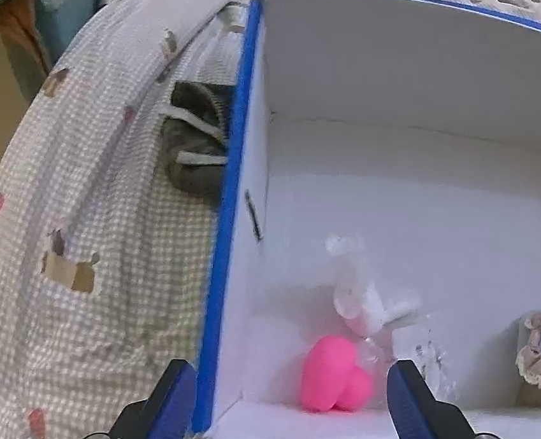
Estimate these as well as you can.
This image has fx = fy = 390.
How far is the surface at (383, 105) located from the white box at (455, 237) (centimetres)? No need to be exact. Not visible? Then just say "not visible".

My estimate is 11cm.

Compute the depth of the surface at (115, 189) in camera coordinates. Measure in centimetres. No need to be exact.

I'd say 33cm.

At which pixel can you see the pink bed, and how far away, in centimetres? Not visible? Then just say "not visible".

not visible

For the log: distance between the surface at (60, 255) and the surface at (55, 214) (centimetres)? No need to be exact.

Approximately 4cm.

